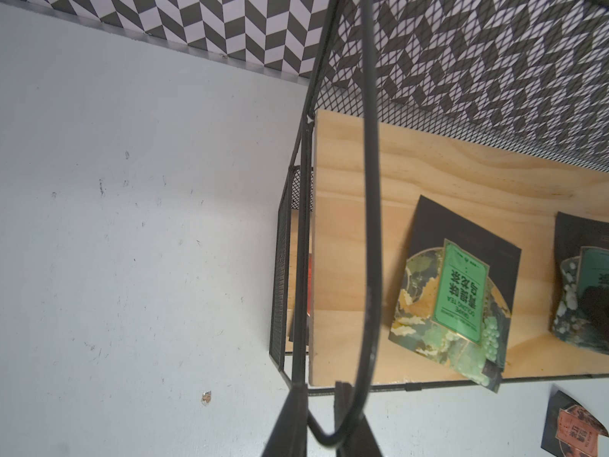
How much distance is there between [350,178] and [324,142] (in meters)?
0.028

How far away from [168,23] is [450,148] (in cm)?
34.7

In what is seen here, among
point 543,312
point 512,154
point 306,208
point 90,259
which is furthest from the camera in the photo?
point 90,259

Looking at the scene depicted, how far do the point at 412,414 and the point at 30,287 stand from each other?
1.410ft

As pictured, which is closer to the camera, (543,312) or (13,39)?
(543,312)

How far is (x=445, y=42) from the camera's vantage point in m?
0.323

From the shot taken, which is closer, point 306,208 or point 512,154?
point 306,208

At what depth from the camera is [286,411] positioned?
2.78 inches

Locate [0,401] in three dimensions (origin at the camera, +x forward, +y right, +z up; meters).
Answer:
(0.213, -0.268, -0.142)

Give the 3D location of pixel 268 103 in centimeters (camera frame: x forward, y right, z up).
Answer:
(34.9, -4.8, 15.9)

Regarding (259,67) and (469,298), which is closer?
(469,298)

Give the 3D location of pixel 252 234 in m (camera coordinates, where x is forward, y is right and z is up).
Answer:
(0.300, -0.061, -0.007)

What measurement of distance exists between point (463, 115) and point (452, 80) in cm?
8.4

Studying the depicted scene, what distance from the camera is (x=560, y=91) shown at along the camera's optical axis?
1.267 ft

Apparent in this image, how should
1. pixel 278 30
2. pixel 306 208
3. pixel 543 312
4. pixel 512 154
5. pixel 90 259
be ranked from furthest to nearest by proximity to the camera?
pixel 278 30, pixel 90 259, pixel 512 154, pixel 543 312, pixel 306 208

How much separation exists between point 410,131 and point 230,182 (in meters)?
0.204

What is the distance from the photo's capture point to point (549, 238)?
20.4 cm

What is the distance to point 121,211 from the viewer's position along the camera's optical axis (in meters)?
0.269

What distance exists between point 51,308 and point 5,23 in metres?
0.309

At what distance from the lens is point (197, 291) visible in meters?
0.271

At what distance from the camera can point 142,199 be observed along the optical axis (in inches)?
10.91

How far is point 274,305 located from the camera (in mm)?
282

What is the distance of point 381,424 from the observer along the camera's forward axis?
0.295 meters
